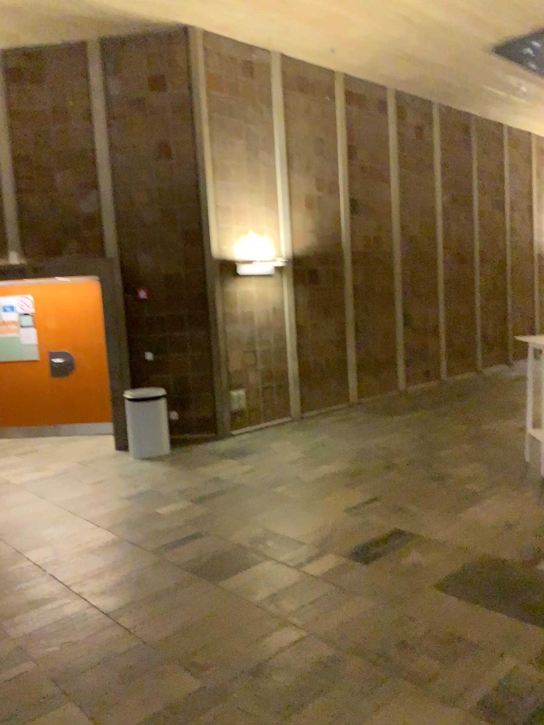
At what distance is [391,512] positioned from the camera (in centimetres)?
443

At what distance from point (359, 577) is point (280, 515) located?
1143 millimetres

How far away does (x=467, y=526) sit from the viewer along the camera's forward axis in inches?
159

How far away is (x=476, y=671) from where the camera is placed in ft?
8.39

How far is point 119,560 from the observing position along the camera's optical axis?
3852 mm

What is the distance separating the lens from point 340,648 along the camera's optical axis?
9.11ft

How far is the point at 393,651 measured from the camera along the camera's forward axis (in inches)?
108

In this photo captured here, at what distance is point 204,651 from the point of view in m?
2.84

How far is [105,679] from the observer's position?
8.80 ft

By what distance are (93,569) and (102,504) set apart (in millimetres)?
1138

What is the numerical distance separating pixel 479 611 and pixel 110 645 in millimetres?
1831

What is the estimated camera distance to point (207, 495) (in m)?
4.99

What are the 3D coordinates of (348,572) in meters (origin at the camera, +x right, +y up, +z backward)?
(0.46, -1.27, -3.53)

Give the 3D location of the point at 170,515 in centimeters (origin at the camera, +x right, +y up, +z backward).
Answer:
(-77, -122, -457)

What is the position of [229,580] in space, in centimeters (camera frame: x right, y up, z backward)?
(-24, -132, -351)
